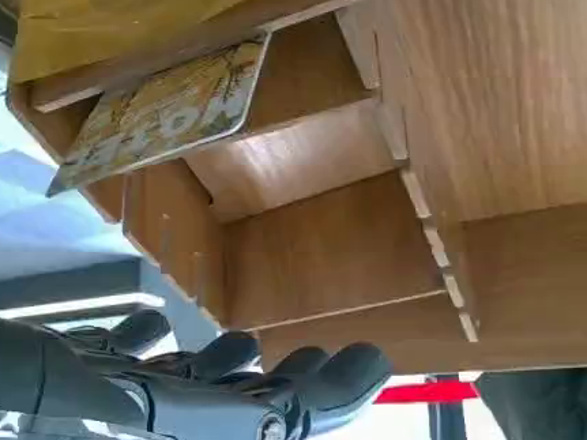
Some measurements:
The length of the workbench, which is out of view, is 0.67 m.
<question>Tell me which of the card seen at (x=165, y=112) and the spot at pixel (x=437, y=38) sits nearer to the lens.</question>
<answer>the card seen at (x=165, y=112)</answer>
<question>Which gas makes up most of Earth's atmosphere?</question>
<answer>Nitrogen</answer>
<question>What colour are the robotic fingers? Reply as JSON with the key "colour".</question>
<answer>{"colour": "black"}</answer>
<question>Need depth of the spot at pixel (x=339, y=304) from the camera.</question>
<answer>about 0.227 meters</answer>
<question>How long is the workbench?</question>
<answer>0.67 m</answer>
<question>Estimate depth: the spot at pixel (x=435, y=421).</question>
<answer>about 3.186 meters</answer>
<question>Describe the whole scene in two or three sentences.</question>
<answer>A wooden rack with several compartments fills much of the view, and a thin printed card or booklet with large pale letters sits in one of its slots. Dark robotic fingers reach in along the bottom left. A strip of red and a bright background can be seen near the lower right.</answer>
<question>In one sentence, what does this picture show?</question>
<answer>It shows a robotic hand close to a wooden compartmented rack that holds a thin printed item.</answer>
<question>How far away from the viewer does the spot at pixel (x=501, y=200) sit?</question>
<answer>about 0.236 meters</answer>
